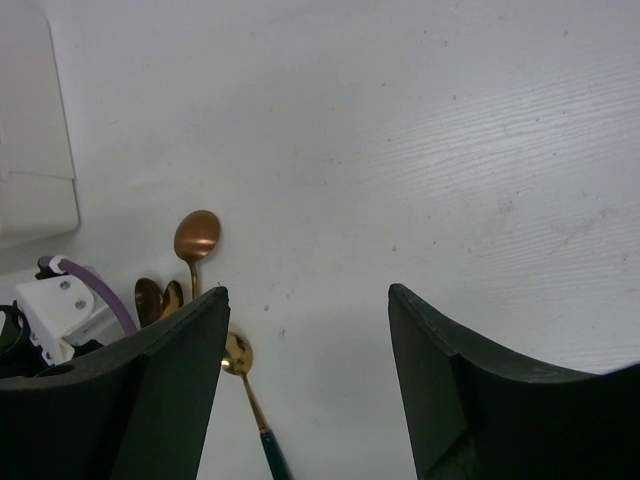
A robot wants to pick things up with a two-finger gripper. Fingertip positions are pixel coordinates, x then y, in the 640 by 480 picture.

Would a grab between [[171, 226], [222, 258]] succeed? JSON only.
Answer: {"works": true}

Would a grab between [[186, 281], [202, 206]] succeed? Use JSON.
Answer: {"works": false, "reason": "slips"}

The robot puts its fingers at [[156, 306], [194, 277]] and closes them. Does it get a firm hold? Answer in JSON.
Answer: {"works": false, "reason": "finger_hits_object"}

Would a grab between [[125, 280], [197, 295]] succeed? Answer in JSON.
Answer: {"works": true}

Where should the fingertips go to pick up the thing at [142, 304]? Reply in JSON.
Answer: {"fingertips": [[144, 267], [173, 315]]}

